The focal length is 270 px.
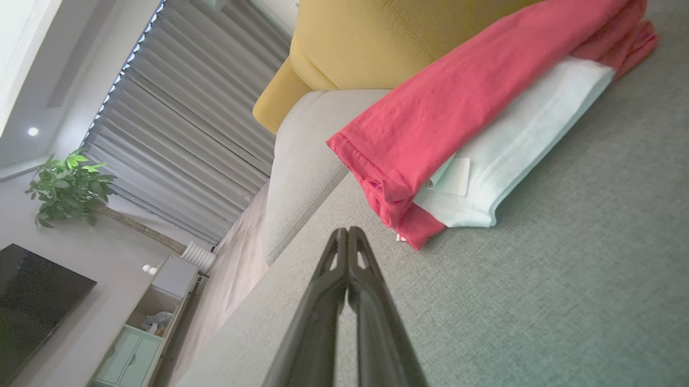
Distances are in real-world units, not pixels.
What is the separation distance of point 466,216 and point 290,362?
15.3 centimetres

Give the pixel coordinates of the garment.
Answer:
(452,119)

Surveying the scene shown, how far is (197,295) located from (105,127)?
2.327 meters

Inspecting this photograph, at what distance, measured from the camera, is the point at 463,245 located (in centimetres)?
17.7

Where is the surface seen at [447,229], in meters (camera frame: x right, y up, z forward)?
(0.075, -0.011, 0.194)

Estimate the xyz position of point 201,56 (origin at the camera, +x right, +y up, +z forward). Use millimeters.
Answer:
(-1663, 1835, 3002)

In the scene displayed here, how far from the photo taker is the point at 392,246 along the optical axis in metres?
0.226

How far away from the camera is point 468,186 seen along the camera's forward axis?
0.172m

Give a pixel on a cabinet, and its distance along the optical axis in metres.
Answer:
(140,333), 2.001 metres

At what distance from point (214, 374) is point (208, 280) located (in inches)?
115.72

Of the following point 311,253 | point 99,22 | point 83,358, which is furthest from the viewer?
point 99,22

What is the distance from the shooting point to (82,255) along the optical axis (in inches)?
97.62

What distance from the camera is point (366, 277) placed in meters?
0.079

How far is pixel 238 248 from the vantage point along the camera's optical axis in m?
2.634

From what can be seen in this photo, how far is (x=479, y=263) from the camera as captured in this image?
0.531 feet

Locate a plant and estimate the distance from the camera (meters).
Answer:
(70, 188), 2.614 meters

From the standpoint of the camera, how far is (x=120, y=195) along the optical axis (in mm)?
3429

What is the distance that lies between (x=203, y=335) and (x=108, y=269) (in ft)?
4.994

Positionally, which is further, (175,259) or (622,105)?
(175,259)

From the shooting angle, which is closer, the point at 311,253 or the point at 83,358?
the point at 311,253
